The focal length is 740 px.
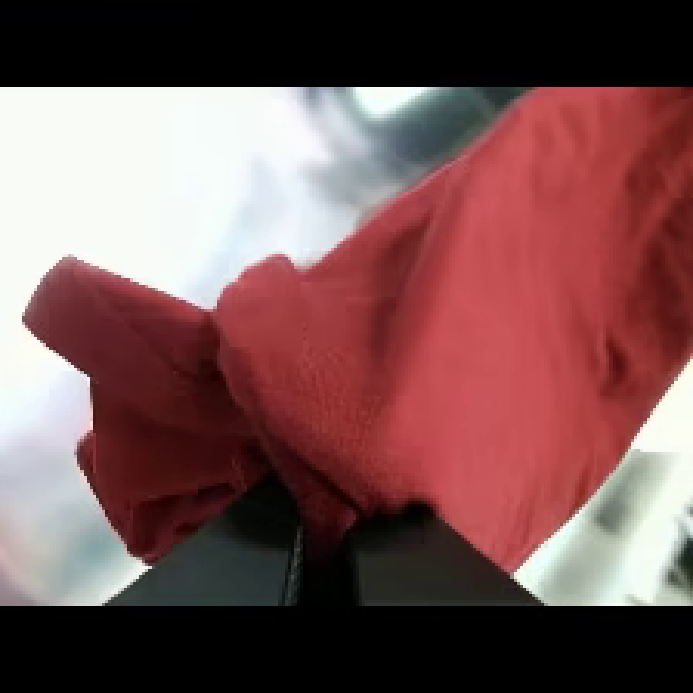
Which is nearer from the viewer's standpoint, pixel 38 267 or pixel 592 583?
pixel 38 267

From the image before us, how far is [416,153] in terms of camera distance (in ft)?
1.858

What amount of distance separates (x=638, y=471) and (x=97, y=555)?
450 millimetres

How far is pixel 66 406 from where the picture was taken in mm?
415

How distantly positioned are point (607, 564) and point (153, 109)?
47.6cm

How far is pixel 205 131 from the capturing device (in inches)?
18.81

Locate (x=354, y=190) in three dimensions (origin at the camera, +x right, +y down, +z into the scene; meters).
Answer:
(0.023, -0.123, 0.542)

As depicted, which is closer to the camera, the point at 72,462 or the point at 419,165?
the point at 72,462

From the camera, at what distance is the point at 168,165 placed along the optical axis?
460 millimetres

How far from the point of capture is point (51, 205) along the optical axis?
0.417 metres

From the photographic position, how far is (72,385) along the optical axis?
0.417 metres

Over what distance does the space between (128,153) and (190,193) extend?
4.4 centimetres

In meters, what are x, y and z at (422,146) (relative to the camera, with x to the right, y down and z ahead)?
(0.076, -0.163, 0.570)

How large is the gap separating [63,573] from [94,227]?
0.635 ft

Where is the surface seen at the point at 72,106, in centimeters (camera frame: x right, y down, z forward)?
(-14.6, -14.7, 43.3)

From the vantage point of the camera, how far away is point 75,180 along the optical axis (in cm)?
42.7

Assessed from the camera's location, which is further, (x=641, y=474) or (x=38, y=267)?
(x=641, y=474)

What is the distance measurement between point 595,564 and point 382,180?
0.340 meters

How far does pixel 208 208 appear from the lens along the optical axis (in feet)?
1.545

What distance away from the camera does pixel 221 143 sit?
19.00 inches

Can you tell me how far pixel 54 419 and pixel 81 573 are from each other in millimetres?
85
